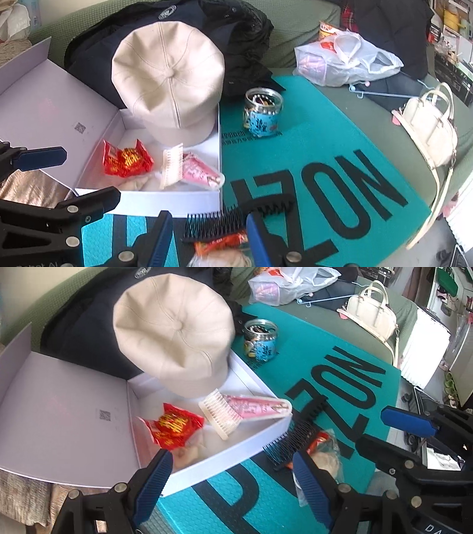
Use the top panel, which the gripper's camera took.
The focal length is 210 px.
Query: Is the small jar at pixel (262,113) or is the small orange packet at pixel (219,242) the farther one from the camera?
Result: The small jar
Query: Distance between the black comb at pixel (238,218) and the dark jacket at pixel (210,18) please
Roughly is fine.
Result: 45 cm
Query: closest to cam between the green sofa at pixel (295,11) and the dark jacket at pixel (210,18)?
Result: The dark jacket
